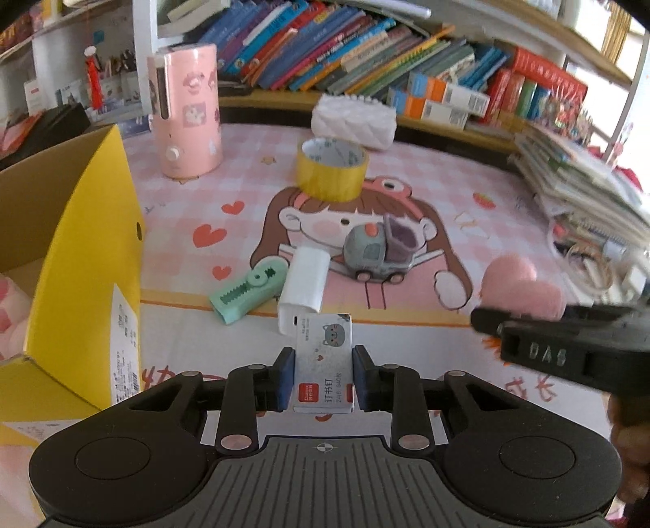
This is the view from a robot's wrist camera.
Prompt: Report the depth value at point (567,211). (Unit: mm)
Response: Roughly 332 millimetres from the viewpoint.

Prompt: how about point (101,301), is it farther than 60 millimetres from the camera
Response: yes

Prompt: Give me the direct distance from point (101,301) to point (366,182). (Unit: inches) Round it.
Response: Close to 12 inches.

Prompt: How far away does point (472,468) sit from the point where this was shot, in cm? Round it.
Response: Point (472,468) sits about 5 centimetres away.

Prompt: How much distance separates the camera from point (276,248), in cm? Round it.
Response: That's 27 centimetres.

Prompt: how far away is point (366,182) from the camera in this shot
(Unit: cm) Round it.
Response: About 36 centimetres from the camera.

